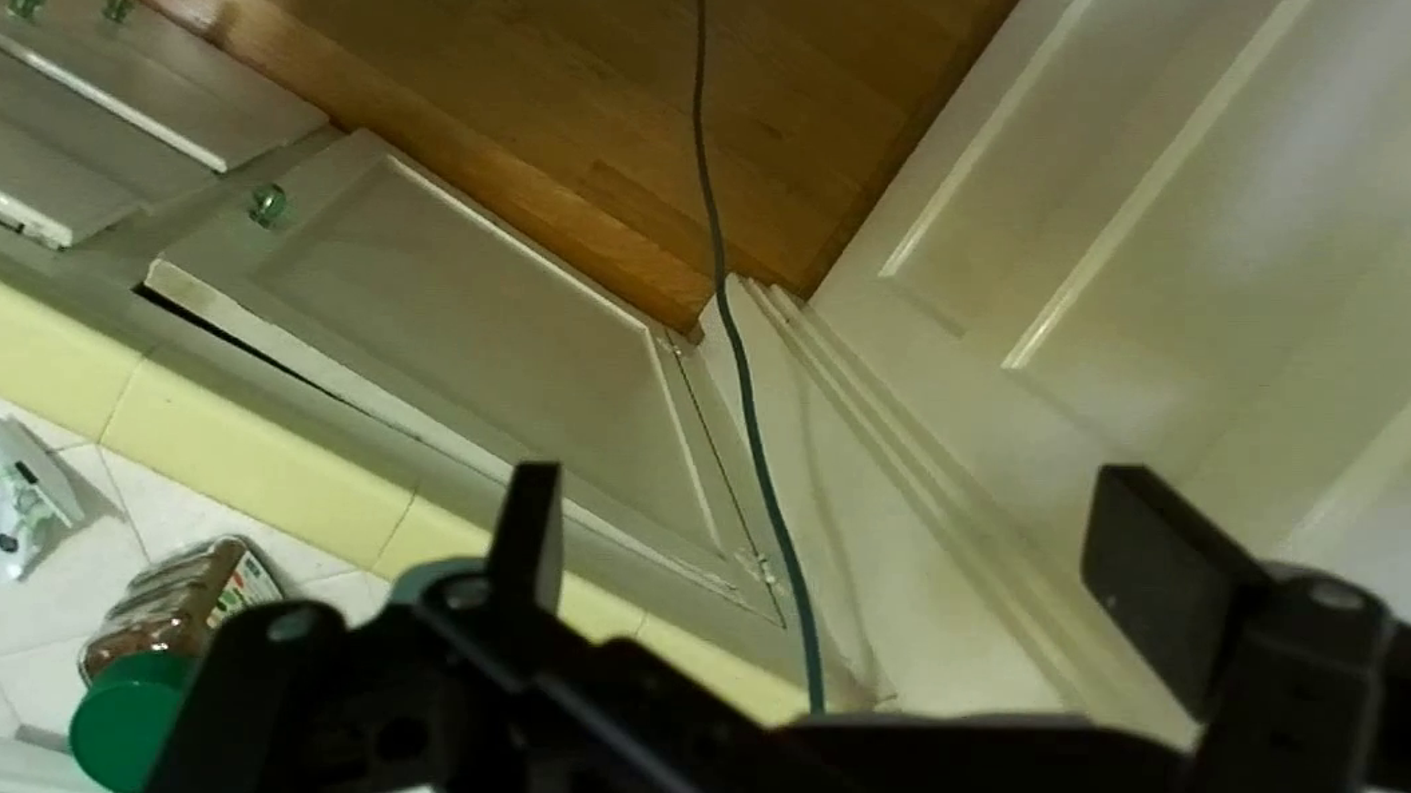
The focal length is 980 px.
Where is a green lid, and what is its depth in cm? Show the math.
Pixel: (126, 713)
Edges: (95, 778), (155, 652)
Size in pixels = √((155 − 95)² + (778 − 652)²) = 140 px
Real size ≈ 6.1 cm
Distance from the camera = focal length × real size / size in pixels = 980 × 6.1 / 140 = 42.7 cm
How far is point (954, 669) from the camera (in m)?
0.609
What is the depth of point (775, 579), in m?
0.776
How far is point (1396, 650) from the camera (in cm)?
11.3
